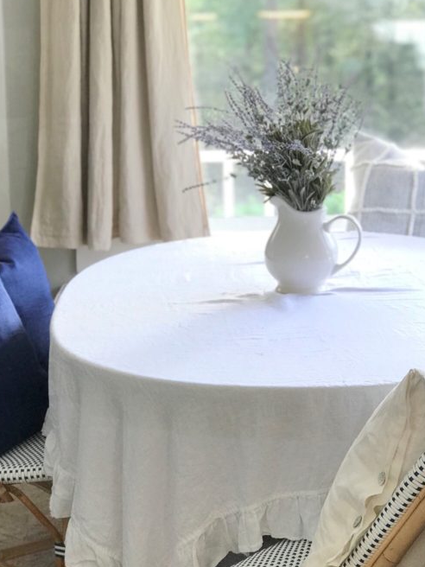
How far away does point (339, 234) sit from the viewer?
9.96 feet

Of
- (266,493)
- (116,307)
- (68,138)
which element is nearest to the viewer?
(266,493)

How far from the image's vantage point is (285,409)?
1683 mm

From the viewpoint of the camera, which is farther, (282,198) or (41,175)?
(41,175)

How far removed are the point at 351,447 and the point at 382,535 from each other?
0.52 feet

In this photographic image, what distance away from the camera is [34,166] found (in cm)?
367

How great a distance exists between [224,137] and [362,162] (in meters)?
1.31

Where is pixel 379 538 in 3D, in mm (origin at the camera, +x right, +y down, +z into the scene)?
(239, 363, 1412)

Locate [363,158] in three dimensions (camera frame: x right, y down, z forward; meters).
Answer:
(0.53, -0.44, 3.42)

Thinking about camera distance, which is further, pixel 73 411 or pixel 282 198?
pixel 282 198

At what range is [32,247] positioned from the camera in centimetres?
263

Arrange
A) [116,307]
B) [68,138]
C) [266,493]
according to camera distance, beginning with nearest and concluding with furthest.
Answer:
1. [266,493]
2. [116,307]
3. [68,138]

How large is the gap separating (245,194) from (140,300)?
2.96 m

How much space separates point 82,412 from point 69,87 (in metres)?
1.88

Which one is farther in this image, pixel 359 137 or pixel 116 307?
pixel 359 137

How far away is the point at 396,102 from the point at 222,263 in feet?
12.8

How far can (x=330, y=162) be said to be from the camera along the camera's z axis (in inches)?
88.3

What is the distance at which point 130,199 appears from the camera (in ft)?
11.5

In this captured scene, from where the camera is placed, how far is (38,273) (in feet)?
8.49

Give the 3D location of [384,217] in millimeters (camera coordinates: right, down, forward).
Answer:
(583, -223, 3303)

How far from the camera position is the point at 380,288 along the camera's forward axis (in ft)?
7.70

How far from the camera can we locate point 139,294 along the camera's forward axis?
2356 millimetres

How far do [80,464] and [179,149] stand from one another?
185 centimetres
